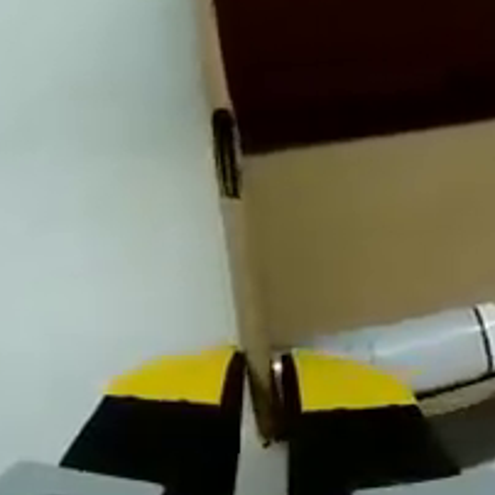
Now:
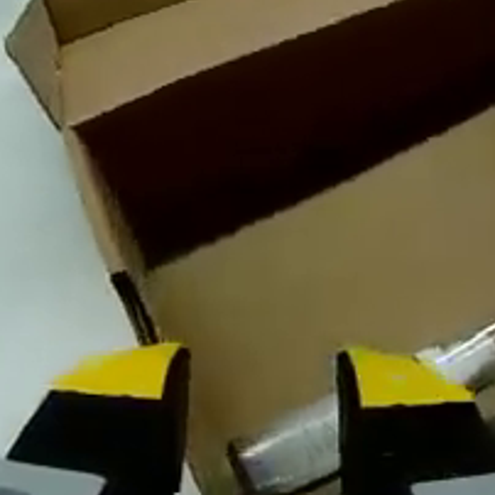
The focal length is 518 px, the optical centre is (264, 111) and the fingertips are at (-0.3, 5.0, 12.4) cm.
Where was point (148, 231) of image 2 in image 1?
[247, 116]
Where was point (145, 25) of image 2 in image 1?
out of view
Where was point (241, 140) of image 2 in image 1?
[361, 49]
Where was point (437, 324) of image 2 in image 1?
out of view
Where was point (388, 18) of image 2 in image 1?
out of view
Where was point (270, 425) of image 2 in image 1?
[335, 333]
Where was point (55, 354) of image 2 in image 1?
[130, 222]
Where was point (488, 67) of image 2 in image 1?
out of view
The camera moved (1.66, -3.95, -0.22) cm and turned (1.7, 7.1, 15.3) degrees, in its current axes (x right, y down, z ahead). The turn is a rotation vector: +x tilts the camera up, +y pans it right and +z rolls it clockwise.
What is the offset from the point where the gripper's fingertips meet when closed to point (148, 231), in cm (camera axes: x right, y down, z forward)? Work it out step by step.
Same point in image 1: (247, 116)
Lens distortion: small
Corrected for the turn = (247, 116) rotated by (-1.7, -7.1, -15.3) degrees = (187, 144)
Parallax in y = 144 - 231 = -87 px
Pixels from centre = 144 - 111 = 33 px
Depth = (focal length * move down - pixels from centre * move ahead) / parallax = (518 * (-3.95) - 33 * (-0.22)) / (-87) = (-2046.1 - (-7.26)) / (-87) = -2038.84 / (-87) = 23.4 cm
Right of the camera: about -5.5 cm
Down from the camera: about 5.6 cm
Offset = (right, down, depth) - fingertips = (-5.5, 5.6, 23.4) - (-0.3, 5.0, 12.4) = (-5.2, 0.6, 11.0) cm
Would the fingertips close on that exact spot? no
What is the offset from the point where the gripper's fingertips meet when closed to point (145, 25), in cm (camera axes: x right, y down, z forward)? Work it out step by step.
Same point in image 1: out of view, so can't triangulate
Estimated depth: about 29.1 cm
Right of the camera: about -6.9 cm
Down from the camera: about -4.9 cm
Offset = (right, down, depth) - fingertips = (-6.9, -4.9, 29.1) - (-0.3, 5.0, 12.4) = (-6.6, -9.9, 16.7) cm
Would the fingertips close on that exact spot? no
